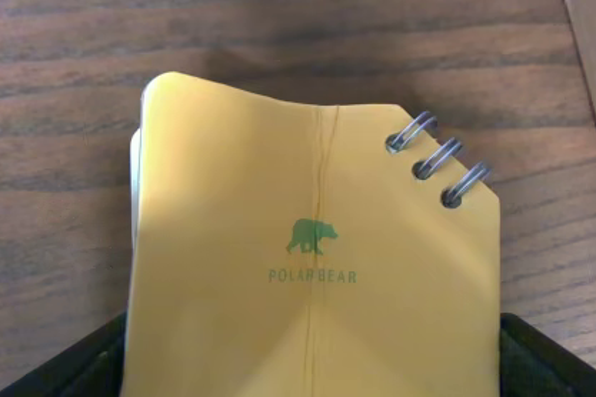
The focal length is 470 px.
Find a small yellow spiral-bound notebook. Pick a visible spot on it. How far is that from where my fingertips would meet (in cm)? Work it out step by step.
Where the fingertips would meet: pixel (310, 339), depth ≈ 9.5 cm
Small yellow spiral-bound notebook: pixel (313, 314), depth ≈ 8.4 cm
Ahead = object depth - fingertip depth = 8.4 - 9.5 = -1.1 cm
Right of the fingertips ≈ 0.1 cm
Down from the fingertips ≈ -0.8 cm
Straight-line distance = √(ahead² + right² + down²) = √((-1.1)² + 0.1² + (-0.8)²) = 1.4 cm
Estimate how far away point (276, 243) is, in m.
0.087
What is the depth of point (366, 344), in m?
0.084
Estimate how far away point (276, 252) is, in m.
0.086
